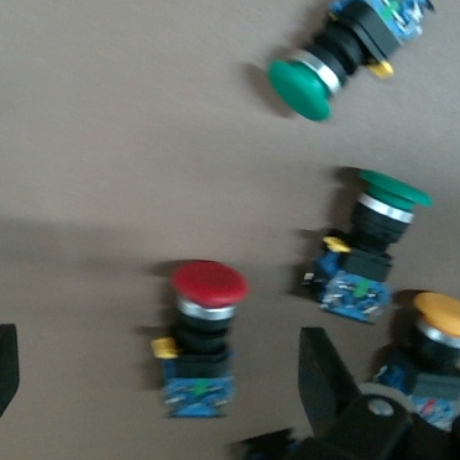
Input: Rotate the picture so its right edge becomes the top. Is the red-capped button @ column 208, row 283 now below or above the yellow button @ column 448, row 314?
Output: below
Input: If the red-capped button @ column 208, row 283 shifted slightly left in the frame, would the horizontal distance between the red-capped button @ column 208, row 283 and the yellow button @ column 448, row 314 shrink?
Output: no
